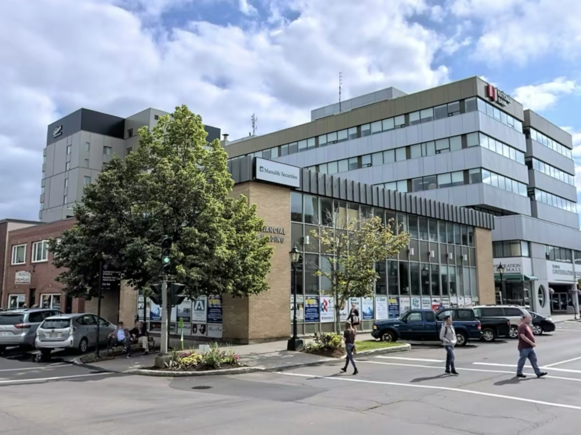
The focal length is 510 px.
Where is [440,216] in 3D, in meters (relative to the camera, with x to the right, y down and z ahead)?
(10.18, -0.08, 34.72)

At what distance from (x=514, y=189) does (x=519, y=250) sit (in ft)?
22.2

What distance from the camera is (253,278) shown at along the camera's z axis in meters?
18.9

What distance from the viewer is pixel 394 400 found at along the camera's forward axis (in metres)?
10.4

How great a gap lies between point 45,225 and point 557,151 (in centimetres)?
5571

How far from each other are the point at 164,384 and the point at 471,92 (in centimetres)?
4212

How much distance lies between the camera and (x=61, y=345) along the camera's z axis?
61.7 feet

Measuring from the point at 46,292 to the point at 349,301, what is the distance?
19.7 m

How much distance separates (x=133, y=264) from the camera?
63.2ft

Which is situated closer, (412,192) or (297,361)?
(297,361)

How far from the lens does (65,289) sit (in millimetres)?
21452

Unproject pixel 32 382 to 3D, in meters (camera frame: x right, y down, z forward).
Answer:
(-6.84, 4.39, 13.49)

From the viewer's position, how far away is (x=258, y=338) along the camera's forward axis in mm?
21964

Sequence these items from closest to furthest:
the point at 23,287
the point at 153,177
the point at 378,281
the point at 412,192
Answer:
the point at 153,177
the point at 378,281
the point at 23,287
the point at 412,192

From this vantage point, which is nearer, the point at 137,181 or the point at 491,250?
the point at 137,181

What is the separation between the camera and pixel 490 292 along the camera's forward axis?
39.5 metres

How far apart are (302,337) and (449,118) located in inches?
1251

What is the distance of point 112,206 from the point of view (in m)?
20.0

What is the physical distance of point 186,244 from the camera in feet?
57.3

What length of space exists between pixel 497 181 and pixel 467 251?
13.7 meters

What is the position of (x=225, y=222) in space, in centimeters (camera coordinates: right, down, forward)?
(-237, 19, 1871)

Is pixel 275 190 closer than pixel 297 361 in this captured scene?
No

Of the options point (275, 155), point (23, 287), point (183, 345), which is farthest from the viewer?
point (275, 155)
